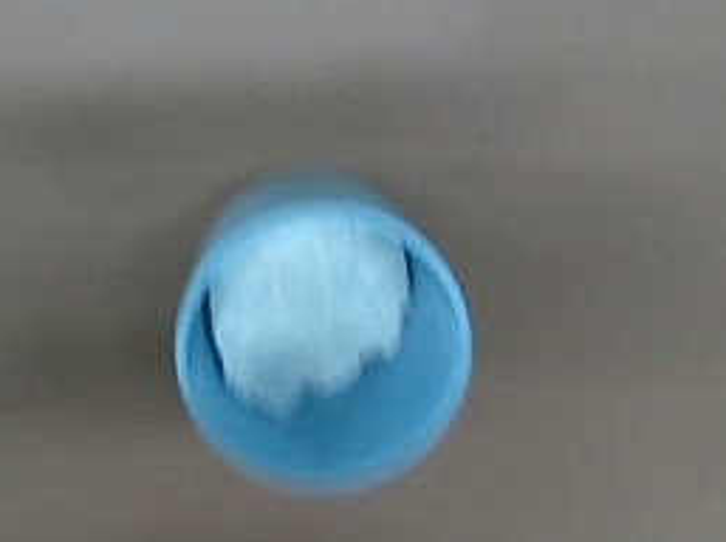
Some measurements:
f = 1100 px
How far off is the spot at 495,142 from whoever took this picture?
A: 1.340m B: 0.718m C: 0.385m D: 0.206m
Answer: C
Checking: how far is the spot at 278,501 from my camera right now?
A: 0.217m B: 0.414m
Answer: B
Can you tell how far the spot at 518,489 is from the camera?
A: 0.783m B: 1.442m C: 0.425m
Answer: C
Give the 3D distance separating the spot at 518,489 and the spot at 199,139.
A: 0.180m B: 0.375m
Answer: A
